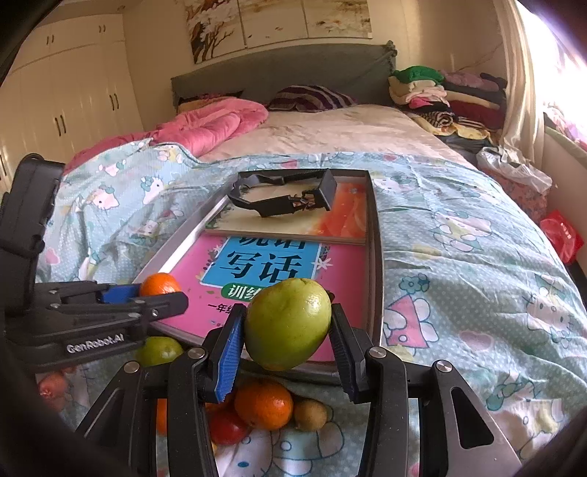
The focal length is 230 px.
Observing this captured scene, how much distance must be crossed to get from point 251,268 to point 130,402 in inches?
7.38

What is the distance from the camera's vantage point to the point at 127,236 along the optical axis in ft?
1.04

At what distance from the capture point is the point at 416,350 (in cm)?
14.6

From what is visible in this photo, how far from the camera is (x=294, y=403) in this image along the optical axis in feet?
0.41

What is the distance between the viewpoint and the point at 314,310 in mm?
99

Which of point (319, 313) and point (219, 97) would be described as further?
point (219, 97)

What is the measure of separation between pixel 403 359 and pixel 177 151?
0.67m

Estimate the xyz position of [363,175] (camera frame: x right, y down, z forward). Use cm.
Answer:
(11.6, -12.0, 33.1)

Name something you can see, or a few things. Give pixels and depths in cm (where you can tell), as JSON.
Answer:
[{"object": "green fruit", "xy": [287, 323], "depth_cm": 9.6}, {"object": "pink quilt", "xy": [205, 124]}]

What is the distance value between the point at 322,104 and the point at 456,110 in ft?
3.17

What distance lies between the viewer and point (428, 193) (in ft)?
1.04

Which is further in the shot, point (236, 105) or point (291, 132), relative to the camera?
point (236, 105)

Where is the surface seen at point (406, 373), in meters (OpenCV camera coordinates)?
(0.041, 0.043, 0.064)

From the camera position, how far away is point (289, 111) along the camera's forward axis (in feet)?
4.47

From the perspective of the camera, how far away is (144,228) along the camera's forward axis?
332 mm

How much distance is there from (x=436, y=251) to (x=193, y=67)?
2.70 meters

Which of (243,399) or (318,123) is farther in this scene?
(318,123)

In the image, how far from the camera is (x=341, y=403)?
11.9 centimetres
